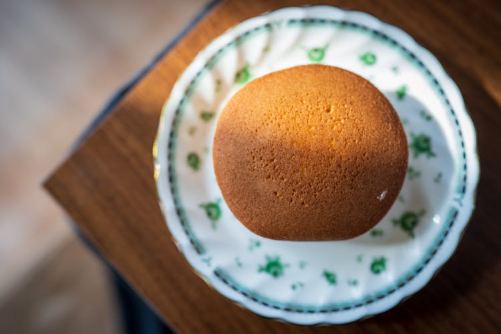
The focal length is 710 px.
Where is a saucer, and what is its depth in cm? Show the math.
Location: (318, 262)
Opposite edges: (161, 123), (468, 214)
Size in the image = √((468 - 161)² + (214 - 123)²) = 320 px
Physical size ≈ 15.7 cm
Distance = focal length × physical size / size in the image = 710 × 15.7 / 320 = 34.8 cm
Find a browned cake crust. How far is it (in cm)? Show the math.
Location: (310, 154)
Opposite edges: (212, 154), (407, 154)
Size in the image = 407 - 212 = 195 px
Physical size ≈ 8.9 cm
Distance = focal length × physical size / size in the image = 710 × 8.9 / 195 = 32.4 cm
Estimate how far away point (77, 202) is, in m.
0.37
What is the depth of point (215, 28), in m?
0.37
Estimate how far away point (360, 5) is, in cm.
36.3
